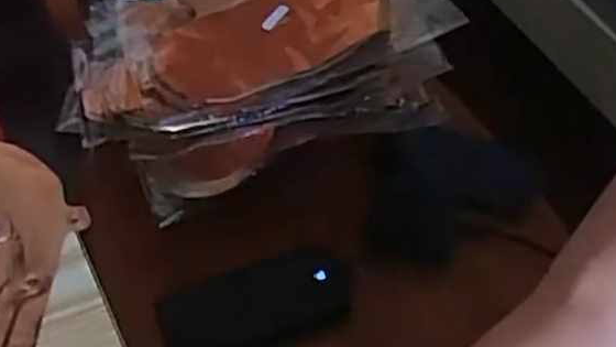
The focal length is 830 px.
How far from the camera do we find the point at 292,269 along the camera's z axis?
27.96 inches

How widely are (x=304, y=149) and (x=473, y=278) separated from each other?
0.186 metres

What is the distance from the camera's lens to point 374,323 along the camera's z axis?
69.1 cm

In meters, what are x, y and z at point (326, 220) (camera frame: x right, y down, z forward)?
(0.017, 0.043, 0.753)

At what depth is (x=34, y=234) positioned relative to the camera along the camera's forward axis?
0.364m

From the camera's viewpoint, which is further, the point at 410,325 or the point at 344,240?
the point at 344,240

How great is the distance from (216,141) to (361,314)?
7.63 inches

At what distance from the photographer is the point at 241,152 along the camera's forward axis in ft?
2.399

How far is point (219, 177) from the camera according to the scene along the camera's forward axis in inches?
29.08

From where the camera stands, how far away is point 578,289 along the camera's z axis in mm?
275

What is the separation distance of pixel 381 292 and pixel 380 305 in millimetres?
12

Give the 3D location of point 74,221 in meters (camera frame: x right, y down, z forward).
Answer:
(-0.103, 0.021, 0.369)

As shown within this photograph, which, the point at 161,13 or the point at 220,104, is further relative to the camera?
the point at 161,13

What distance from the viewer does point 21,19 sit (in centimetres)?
187.3

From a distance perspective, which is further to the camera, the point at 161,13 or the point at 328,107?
the point at 161,13

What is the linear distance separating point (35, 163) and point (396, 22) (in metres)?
0.454

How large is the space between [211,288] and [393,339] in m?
0.159

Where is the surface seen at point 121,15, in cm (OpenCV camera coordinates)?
(-18.7, -15.8, 83.5)

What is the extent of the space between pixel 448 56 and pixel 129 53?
303 millimetres

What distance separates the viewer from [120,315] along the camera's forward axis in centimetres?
70.8

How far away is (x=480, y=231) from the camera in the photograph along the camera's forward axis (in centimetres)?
80.6
